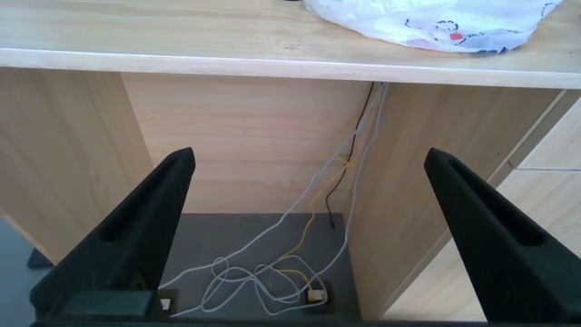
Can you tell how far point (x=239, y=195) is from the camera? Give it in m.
about 1.163 m
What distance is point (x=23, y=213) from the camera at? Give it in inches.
about 19.3 in
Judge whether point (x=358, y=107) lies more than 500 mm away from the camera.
yes
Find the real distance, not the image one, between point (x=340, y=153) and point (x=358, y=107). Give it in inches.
about 7.1 in
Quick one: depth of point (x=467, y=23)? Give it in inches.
about 12.4 in
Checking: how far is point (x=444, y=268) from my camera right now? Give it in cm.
about 64.8 cm
